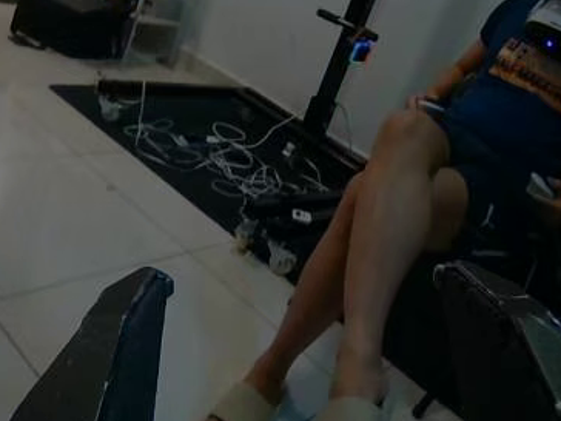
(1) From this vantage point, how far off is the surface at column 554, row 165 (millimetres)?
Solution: About 1276 millimetres
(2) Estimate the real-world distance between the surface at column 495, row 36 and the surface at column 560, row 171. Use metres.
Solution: About 0.327 metres
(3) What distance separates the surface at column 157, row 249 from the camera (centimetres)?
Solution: About 151.7 centimetres
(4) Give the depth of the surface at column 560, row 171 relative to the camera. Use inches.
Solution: About 50.7 inches
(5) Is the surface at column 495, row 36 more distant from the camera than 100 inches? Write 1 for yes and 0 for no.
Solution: 0
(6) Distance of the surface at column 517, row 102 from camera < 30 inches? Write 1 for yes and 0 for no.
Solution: 0
